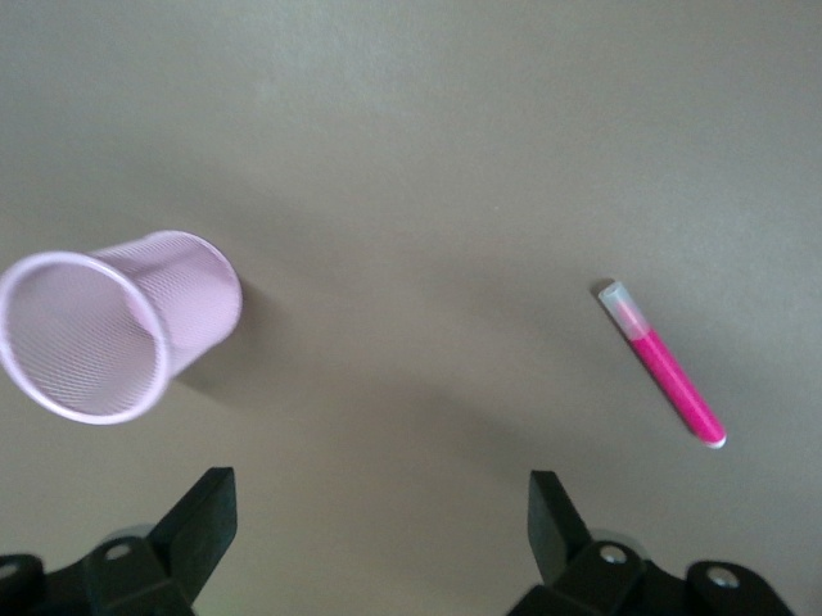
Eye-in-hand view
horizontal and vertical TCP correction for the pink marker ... 167 millimetres to the right and 18 millimetres up.
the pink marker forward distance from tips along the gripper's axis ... 153 millimetres.
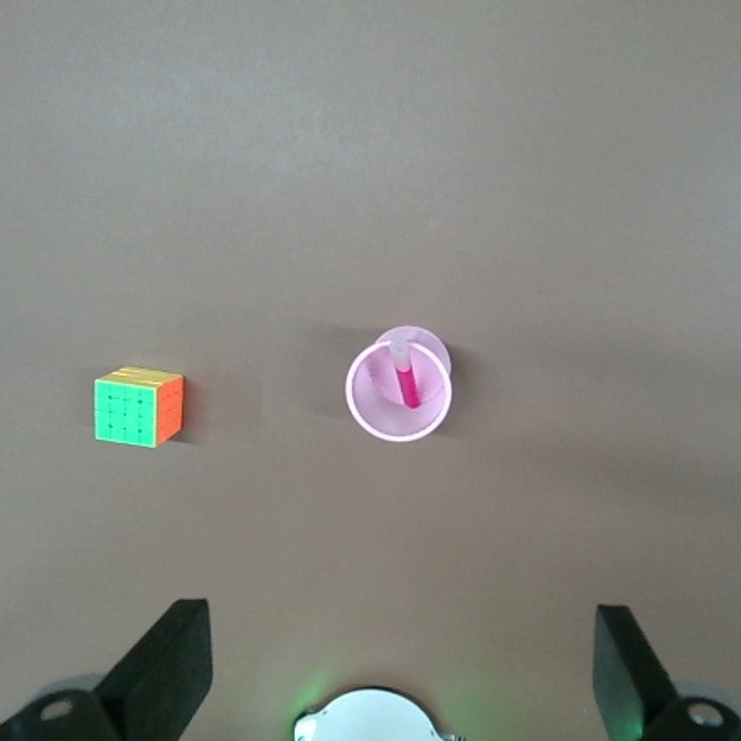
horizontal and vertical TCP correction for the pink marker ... 30 millimetres to the left and 68 millimetres up.
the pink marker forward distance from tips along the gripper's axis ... 428 millimetres.
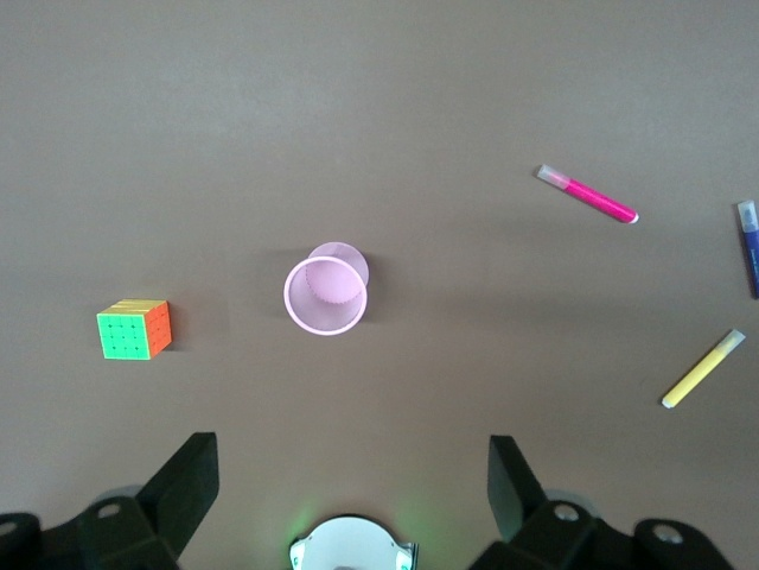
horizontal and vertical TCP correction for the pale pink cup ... 64 millimetres to the left and 27 millimetres up.
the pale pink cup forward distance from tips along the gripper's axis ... 431 millimetres.
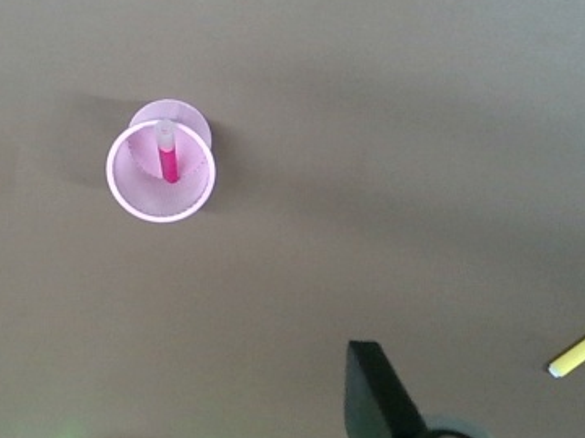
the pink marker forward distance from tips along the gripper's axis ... 347 millimetres.
